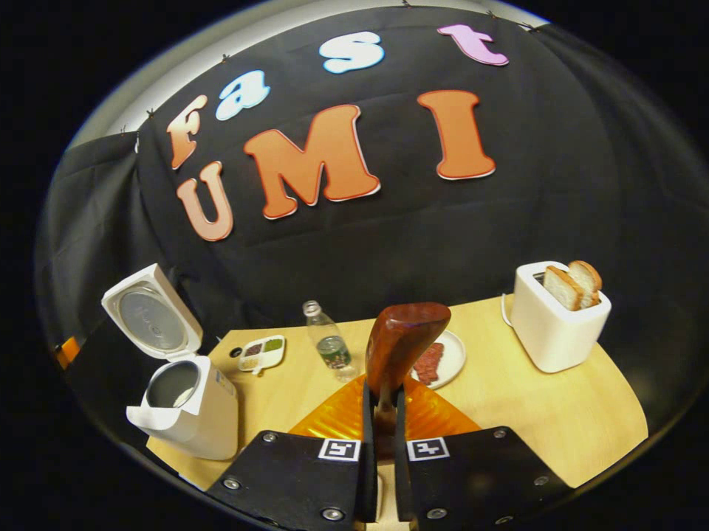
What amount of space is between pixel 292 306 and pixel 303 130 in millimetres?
674

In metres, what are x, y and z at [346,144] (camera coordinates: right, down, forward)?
(-0.031, -0.367, 0.557)

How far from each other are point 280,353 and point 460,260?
60.6 cm

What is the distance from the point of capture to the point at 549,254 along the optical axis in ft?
1.830

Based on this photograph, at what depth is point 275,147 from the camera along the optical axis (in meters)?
0.582

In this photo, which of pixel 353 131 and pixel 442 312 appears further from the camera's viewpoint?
pixel 353 131

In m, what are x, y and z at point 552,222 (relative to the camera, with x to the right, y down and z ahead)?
(0.587, -0.155, 0.515)

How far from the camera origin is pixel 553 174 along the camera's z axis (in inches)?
18.02

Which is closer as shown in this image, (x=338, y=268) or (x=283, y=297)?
(x=338, y=268)

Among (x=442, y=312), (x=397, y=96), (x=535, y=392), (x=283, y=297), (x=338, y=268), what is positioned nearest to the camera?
(x=442, y=312)

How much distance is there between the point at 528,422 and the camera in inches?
8.48

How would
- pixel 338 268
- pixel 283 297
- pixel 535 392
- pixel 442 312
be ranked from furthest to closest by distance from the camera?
pixel 283 297 → pixel 338 268 → pixel 535 392 → pixel 442 312

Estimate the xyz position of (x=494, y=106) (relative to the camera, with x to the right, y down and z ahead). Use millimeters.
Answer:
(374, -520, 431)

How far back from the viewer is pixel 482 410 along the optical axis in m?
0.286

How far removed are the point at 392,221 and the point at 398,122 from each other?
32.1 cm

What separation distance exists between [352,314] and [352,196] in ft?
1.441

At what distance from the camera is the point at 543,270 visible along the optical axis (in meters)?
0.362

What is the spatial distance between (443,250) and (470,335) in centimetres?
28.2

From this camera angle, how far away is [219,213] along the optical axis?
744 mm

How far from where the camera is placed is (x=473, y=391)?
33.5 centimetres

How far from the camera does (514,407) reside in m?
0.260

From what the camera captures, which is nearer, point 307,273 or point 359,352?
point 359,352

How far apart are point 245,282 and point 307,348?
0.414 m
